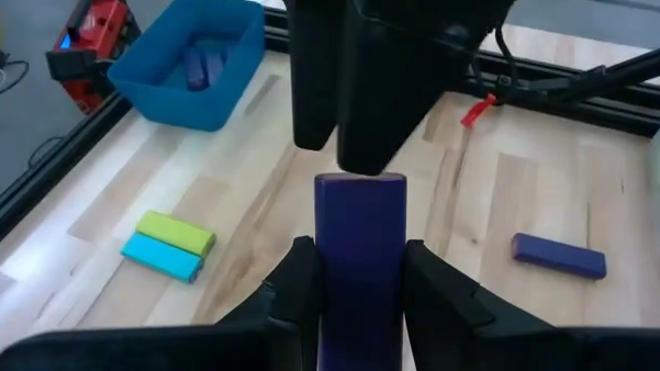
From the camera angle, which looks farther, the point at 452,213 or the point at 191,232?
the point at 452,213

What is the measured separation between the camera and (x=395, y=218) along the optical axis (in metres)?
0.09

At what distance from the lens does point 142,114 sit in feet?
1.47

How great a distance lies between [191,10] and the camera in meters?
0.50

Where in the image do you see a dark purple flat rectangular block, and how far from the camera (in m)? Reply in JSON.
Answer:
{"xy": [359, 261], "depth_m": 0.091}

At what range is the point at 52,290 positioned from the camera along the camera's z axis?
1.057 feet

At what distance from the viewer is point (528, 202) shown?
1.203 feet

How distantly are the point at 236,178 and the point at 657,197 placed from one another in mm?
443

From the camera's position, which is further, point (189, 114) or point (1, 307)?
point (189, 114)

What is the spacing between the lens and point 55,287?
32.3 cm

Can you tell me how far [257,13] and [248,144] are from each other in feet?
0.63

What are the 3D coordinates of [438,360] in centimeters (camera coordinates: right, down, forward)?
(2.2, 3.6, 7.2)

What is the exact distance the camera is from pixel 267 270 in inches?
12.98

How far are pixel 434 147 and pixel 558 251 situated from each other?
164mm

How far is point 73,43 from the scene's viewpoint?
1299 mm

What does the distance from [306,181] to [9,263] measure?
0.30 metres

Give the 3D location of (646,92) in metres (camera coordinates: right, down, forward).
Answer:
(0.383, -0.112, 0.427)

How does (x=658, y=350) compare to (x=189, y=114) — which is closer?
(x=658, y=350)
